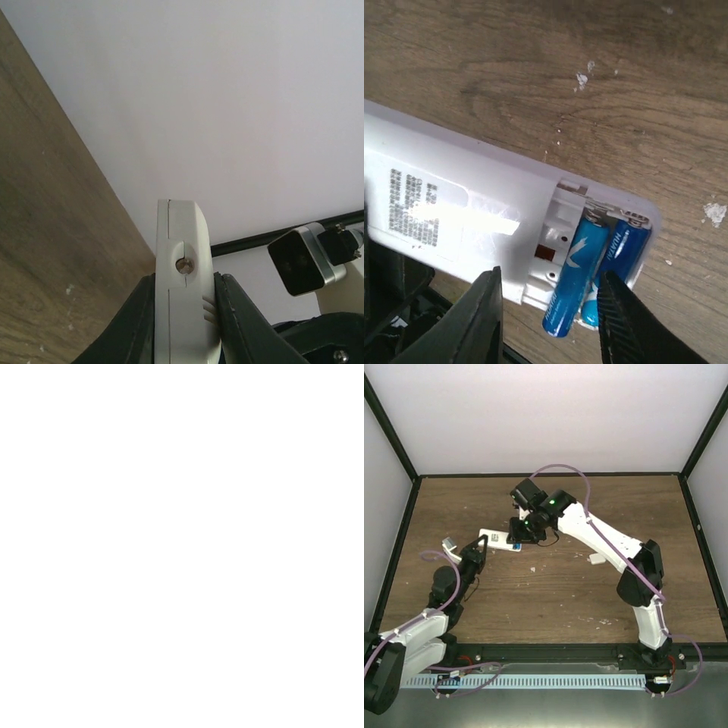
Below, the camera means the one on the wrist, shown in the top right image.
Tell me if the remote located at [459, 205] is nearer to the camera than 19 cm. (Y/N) Y
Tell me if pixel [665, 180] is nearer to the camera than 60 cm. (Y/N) Y
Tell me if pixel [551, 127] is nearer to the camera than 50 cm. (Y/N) Y
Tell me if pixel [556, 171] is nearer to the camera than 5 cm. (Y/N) N
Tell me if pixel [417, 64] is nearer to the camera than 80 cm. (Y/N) Y
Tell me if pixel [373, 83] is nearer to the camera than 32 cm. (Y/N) N
